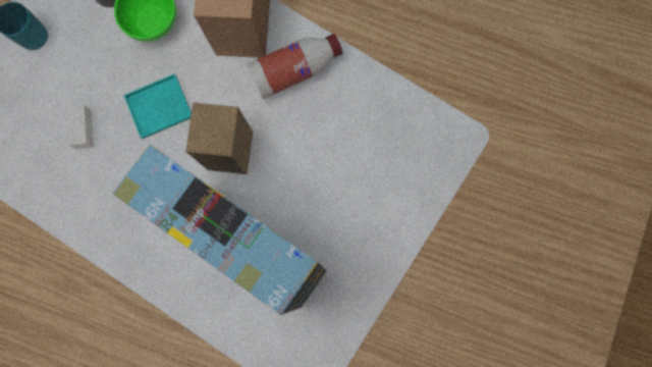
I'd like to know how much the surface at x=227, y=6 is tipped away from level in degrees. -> 0
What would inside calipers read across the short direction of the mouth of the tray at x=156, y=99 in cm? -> 6
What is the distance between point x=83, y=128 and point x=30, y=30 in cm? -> 15
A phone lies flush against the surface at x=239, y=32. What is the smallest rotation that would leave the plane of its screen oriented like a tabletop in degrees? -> 90
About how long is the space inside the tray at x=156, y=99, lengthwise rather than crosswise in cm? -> 7
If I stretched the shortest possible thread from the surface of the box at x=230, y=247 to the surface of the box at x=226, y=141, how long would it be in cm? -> 2
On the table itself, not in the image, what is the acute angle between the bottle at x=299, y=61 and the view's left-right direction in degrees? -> 25
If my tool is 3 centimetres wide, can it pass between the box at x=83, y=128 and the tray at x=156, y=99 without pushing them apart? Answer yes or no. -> yes
